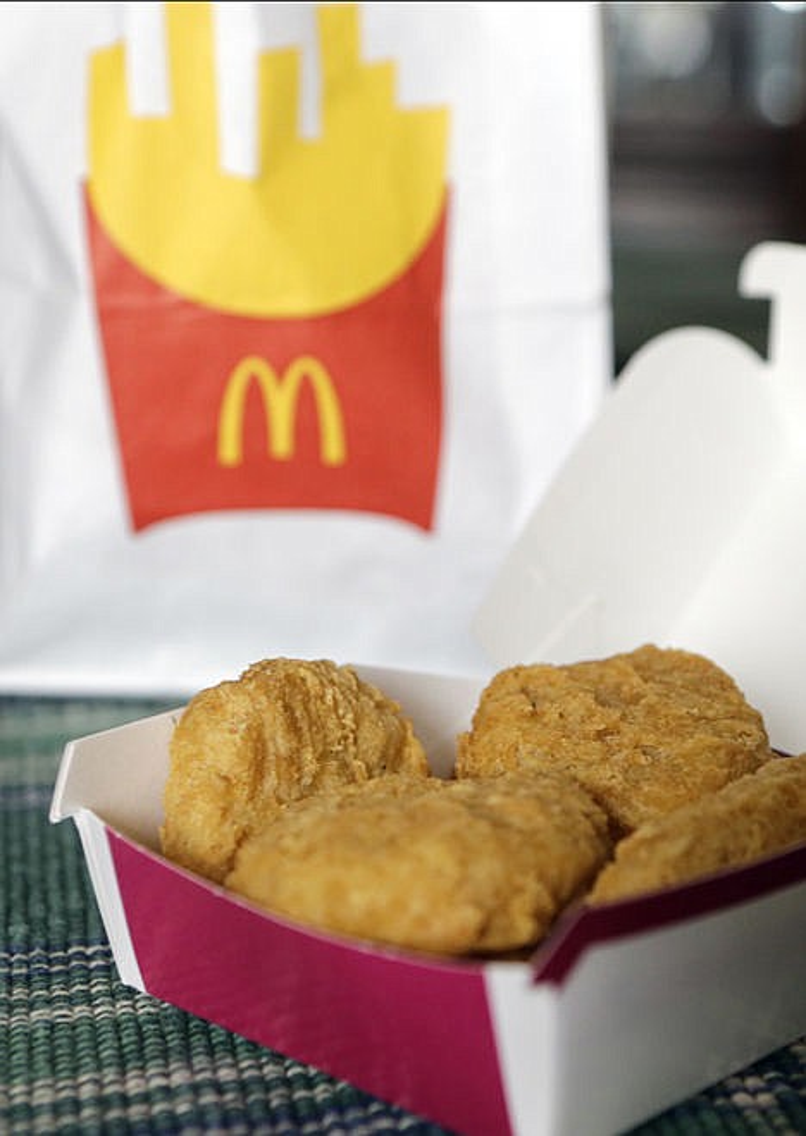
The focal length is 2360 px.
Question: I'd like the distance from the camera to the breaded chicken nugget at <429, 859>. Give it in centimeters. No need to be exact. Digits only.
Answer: 29

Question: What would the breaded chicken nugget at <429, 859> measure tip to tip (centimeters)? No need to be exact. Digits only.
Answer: 5

